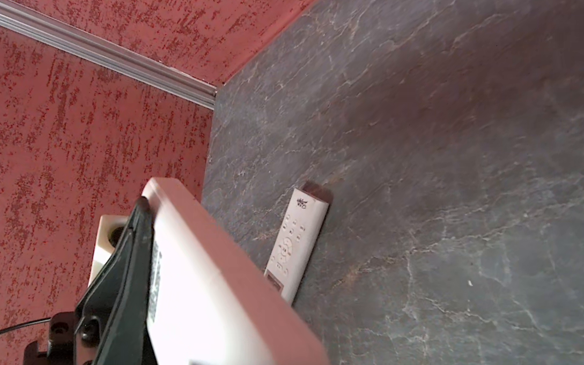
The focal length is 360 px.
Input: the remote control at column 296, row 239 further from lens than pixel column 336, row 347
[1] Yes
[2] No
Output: [1]
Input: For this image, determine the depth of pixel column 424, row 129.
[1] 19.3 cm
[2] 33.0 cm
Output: [2]
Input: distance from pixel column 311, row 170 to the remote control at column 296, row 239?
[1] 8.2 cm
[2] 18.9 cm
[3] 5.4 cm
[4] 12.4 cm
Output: [1]
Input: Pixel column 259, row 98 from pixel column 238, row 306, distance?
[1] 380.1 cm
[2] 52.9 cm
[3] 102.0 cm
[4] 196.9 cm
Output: [2]
